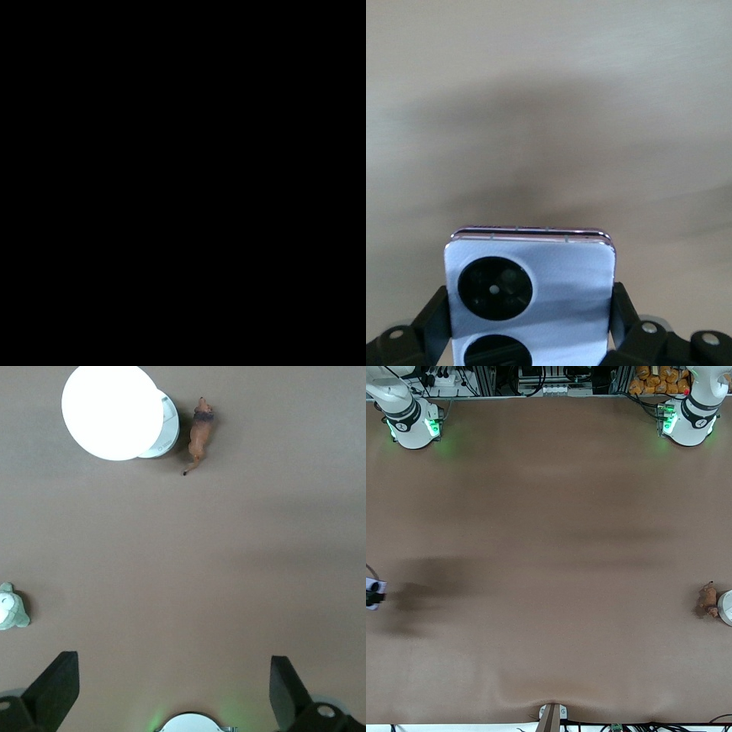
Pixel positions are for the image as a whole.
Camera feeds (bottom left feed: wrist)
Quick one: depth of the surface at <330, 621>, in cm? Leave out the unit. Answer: 67.2
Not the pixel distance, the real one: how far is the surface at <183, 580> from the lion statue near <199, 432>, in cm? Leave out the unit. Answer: 28.7
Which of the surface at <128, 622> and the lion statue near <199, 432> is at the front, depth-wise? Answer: lion statue near <199, 432>
